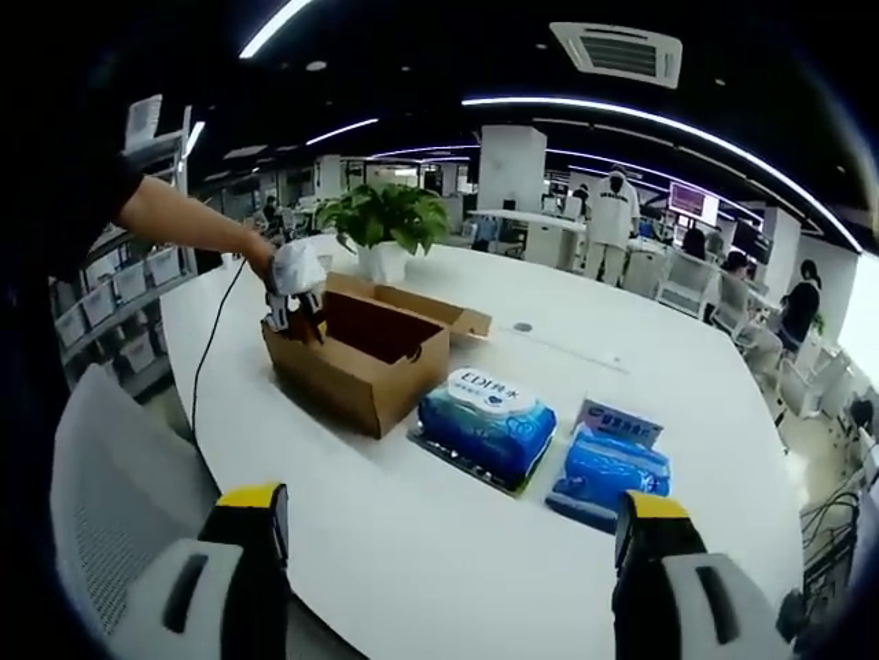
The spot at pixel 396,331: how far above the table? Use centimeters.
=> 5.6
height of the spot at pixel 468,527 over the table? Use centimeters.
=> 0.0
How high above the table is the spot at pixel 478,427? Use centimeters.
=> 5.1
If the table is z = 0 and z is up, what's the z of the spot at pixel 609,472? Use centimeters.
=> 5.6
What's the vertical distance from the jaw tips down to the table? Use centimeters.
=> 16.2
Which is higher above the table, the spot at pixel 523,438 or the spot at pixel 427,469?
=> spot at pixel 523,438
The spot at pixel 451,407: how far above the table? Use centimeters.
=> 5.6
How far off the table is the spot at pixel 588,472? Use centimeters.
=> 5.2
